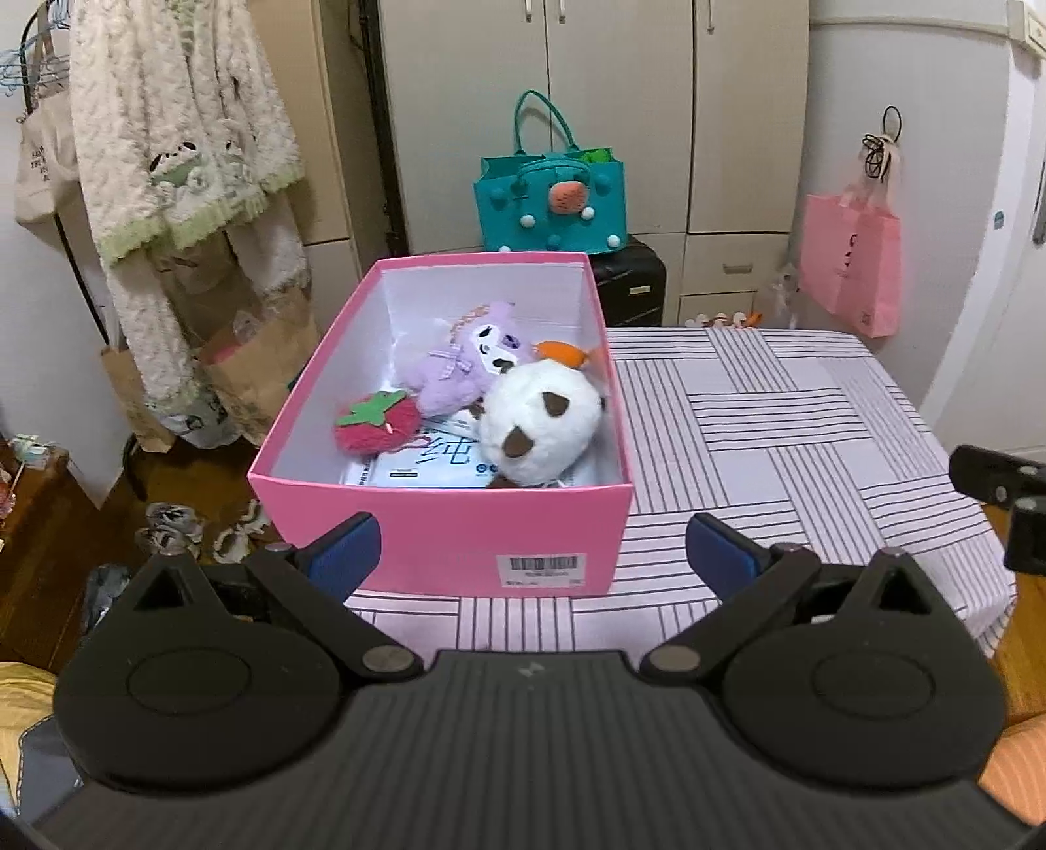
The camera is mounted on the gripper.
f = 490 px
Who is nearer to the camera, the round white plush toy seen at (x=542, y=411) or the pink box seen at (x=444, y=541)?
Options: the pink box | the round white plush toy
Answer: the pink box
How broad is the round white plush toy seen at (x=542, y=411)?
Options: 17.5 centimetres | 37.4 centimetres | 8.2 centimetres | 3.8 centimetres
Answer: 8.2 centimetres
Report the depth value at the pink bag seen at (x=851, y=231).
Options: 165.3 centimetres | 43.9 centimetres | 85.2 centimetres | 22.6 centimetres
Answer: 85.2 centimetres
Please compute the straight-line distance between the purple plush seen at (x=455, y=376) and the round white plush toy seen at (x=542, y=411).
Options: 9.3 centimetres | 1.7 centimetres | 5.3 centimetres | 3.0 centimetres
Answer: 9.3 centimetres
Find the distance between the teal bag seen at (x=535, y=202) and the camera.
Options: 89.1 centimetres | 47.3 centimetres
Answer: 89.1 centimetres
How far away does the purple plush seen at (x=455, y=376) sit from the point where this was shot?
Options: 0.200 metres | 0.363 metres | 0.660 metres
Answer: 0.363 metres
